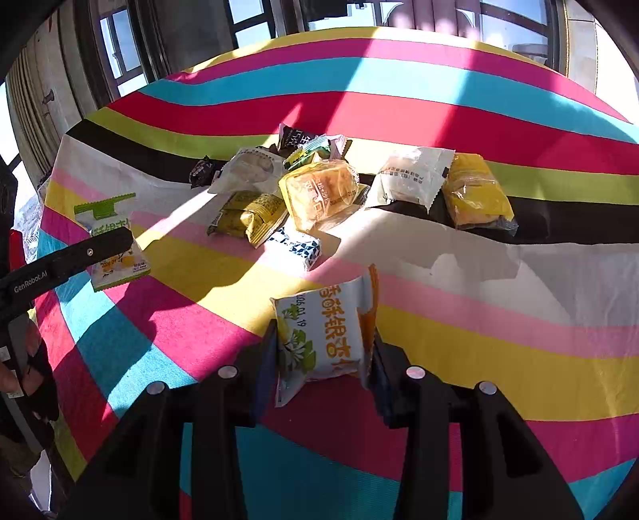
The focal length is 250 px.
depth order the white packet at [411, 176] vs point [181, 255] - farther = point [181, 255]
more distant of point [235, 351] / point [206, 102] = point [206, 102]
depth at point [215, 104] (cm) = 31.0
straight-line distance point [215, 104] to the white packet at [411, 176] (cm) = 34.5
real distance point [181, 255] to point [189, 452] (cm) = 15.2
point [189, 452] range from camera (cm) = 8.8
